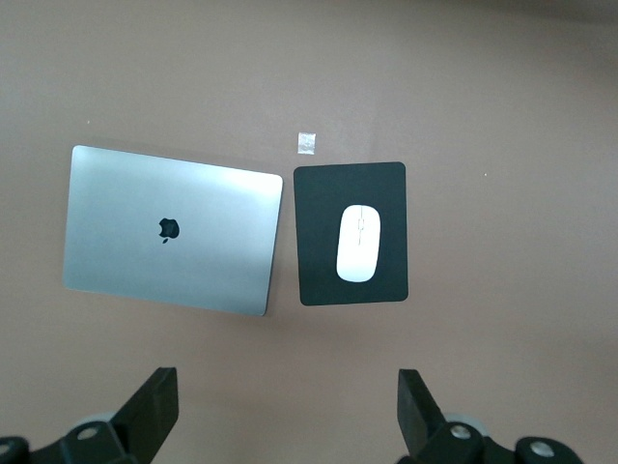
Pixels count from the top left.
For this image, is the laptop located at x=172, y=229 less than 0.36 m away from the camera? (Y/N)
N

Is point x=250, y=195 more distant from the camera than 0.25 m? (Y/N)
Y

What's the distance from my viewpoint to point x=432, y=219?
Roughly 0.554 m from the viewpoint.

If I drew a straight line from the laptop located at x=172, y=229 to point x=432, y=219, how long would it be?
I get 0.381 m.

If I'm looking through this camera, how far away is point x=180, y=154?
Roughly 0.541 m from the viewpoint.

How far is it from point x=494, y=175 over to point x=180, y=154?
Just about 0.461 m.

How far does the camera sit from point x=142, y=350?
Roughly 0.575 m.

